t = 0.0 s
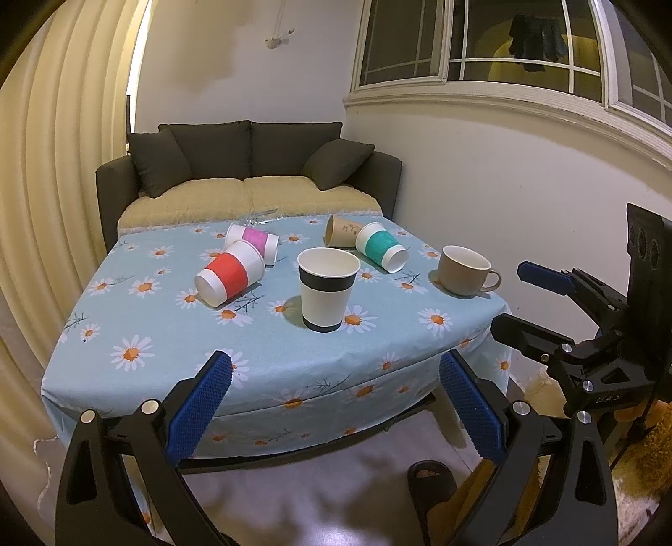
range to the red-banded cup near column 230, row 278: 33.5 centimetres
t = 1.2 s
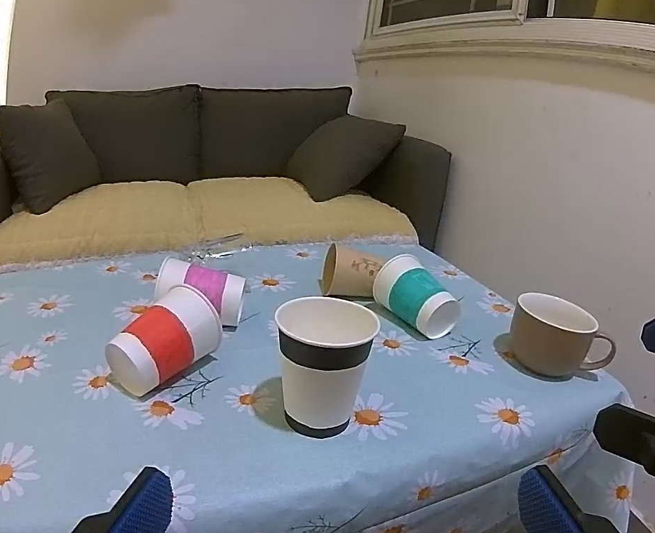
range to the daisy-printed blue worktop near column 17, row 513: 20.0 centimetres
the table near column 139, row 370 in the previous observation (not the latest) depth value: 22.2 centimetres
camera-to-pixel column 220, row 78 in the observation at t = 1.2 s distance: 150.8 centimetres
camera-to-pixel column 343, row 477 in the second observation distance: 27.9 centimetres
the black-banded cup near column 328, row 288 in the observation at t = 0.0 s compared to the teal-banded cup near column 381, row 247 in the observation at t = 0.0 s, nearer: the black-banded cup
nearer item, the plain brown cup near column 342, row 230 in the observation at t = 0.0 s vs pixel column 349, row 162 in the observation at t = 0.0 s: the plain brown cup near column 342, row 230 in the observation at t = 0.0 s
